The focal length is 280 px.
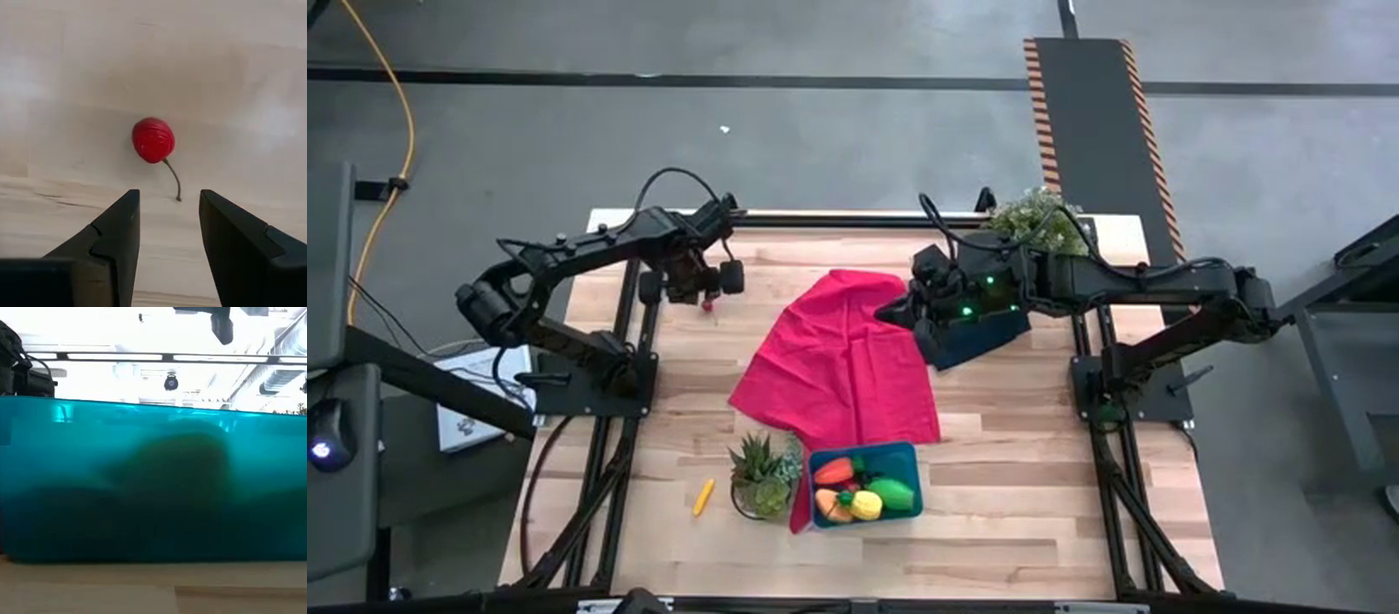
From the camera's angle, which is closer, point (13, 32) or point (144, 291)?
point (13, 32)

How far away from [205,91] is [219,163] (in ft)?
0.139

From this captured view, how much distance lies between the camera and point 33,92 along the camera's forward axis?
14.5 centimetres

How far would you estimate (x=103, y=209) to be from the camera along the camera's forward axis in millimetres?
170

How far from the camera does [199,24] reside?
5.37 inches

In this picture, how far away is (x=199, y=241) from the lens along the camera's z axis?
18.0cm

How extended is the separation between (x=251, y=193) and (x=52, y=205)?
0.122m

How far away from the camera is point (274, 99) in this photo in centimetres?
15.0

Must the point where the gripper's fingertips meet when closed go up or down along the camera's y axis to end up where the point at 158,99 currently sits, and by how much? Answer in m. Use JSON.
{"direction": "up", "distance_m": 0.049}

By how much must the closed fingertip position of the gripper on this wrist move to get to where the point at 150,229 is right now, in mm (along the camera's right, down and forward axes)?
(-10, 29, 66)

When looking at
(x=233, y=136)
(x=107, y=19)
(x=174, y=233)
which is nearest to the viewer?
(x=107, y=19)

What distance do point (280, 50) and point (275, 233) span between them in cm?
10.7

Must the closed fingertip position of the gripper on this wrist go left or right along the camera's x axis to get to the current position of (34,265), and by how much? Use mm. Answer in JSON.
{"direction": "left", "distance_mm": 24}

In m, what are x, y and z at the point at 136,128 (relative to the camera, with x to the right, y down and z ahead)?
(-0.009, -0.013, 0.142)

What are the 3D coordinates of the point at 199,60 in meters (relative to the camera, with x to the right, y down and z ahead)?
(0.024, -0.047, 0.142)

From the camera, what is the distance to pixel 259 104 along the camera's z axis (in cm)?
15.1

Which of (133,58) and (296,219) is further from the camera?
(296,219)

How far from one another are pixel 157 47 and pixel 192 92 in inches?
1.15

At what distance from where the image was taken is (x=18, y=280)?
0.035 m

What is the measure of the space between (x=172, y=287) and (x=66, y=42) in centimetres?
16.9

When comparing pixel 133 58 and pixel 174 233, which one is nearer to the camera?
pixel 133 58

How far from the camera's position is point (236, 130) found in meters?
0.155

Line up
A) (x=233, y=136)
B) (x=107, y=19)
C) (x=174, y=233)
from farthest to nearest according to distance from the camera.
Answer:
(x=174, y=233)
(x=233, y=136)
(x=107, y=19)

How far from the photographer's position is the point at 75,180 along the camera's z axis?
16.2cm

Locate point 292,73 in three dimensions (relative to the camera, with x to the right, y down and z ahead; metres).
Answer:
(0.073, -0.042, 0.146)

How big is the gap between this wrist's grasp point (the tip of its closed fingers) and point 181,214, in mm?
66

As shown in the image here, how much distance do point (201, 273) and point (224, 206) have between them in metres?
0.119
